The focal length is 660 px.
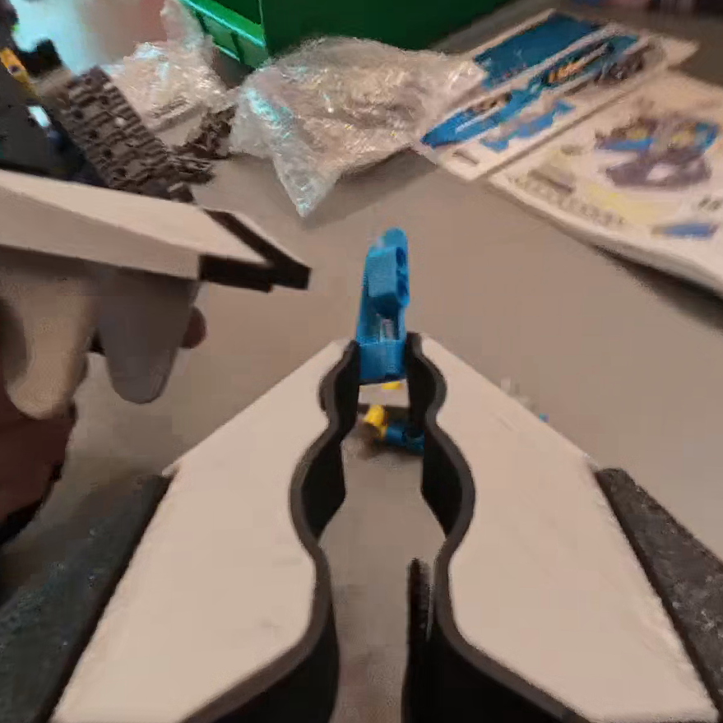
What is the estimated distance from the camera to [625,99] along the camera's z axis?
0.376 metres

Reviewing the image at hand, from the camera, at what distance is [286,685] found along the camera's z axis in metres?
0.066

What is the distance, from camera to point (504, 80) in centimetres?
43.6

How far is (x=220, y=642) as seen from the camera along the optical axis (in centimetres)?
6.9

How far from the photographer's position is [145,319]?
19.3cm

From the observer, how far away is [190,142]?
1.541 feet
